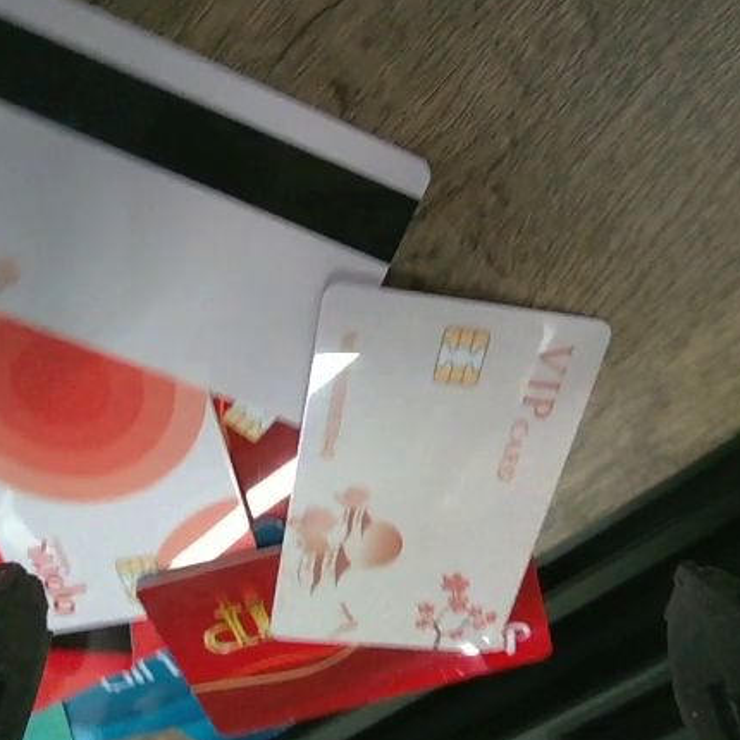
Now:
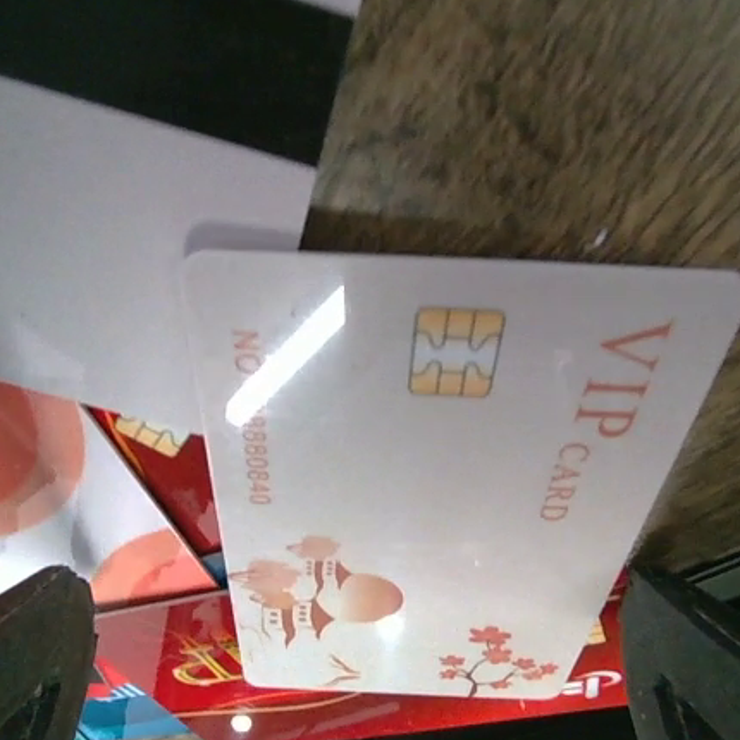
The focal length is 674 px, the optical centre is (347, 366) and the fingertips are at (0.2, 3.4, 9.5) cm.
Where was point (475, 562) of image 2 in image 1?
[454, 513]
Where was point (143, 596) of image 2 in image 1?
[197, 560]
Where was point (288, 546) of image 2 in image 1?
[335, 495]
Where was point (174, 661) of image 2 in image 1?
[208, 625]
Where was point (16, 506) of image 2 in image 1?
[128, 477]
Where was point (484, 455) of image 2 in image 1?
[470, 425]
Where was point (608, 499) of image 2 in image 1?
[537, 465]
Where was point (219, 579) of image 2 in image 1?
[258, 544]
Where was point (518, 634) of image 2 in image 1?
[474, 581]
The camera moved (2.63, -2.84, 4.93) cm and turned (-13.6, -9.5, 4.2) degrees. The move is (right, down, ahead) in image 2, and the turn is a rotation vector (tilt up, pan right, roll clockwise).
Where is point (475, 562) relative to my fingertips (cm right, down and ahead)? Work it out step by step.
In image 1: (454, 513)
Lens distortion: small
With the camera's turn undone = (454, 513) rotated by (13.6, 9.5, -4.2) degrees = (574, 341)
Disparity in y = 341 - 562 = -221 px
Pixels from centre = 341 - 366 = -25 px
Depth = (focal length * move down - pixels from centre * move ahead) / disparity = (674 * (-2.84) - (-25) * 4.93) / (-221) = (-1914.16 - (-123.25)) / (-221) = -1790.91 / (-221) = 8.1 cm
Right of the camera = (x - centre x) * depth / focal length = (475 - 347) * 8.1 / 674 = 1.5 cm
Down from the camera = (y - centre y) * depth / focal length = (562 - 366) * 8.1 / 674 = 2.4 cm
Offset = (right, down, depth) - fingertips = (1.5, 2.4, 8.1) - (0.2, 3.4, 9.5) = (1.3, -1.0, -1.4) cm
Is that point where the fingertips would close? maybe
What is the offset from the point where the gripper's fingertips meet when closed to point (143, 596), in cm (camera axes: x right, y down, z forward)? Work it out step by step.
In image 1: (197, 560)
Lens distortion: small
With the camera's turn undone = (197, 560) rotated by (13.6, 9.5, -4.2) degrees = (323, 398)
Disparity in y = 398 - 596 = -198 px
Pixels from centre = 398 - 366 = 32 px
Depth = (focal length * move down - pixels from centre * move ahead) / disparity = (674 * (-2.84) - 32 * 4.93) / (-198) = (-1914.16 - 157.76) / (-198) = -2071.92 / (-198) = 10.5 cm
Right of the camera = (x - centre x) * depth / focal length = (143 - 347) * 10.5 / 674 = -3.2 cm
Down from the camera = (y - centre y) * depth / focal length = (596 - 366) * 10.5 / 674 = 3.6 cm
Offset = (right, down, depth) - fingertips = (-3.2, 3.6, 10.5) - (0.2, 3.4, 9.5) = (-3.4, 0.2, 1.0) cm
Is that point where the fingertips would close? maybe
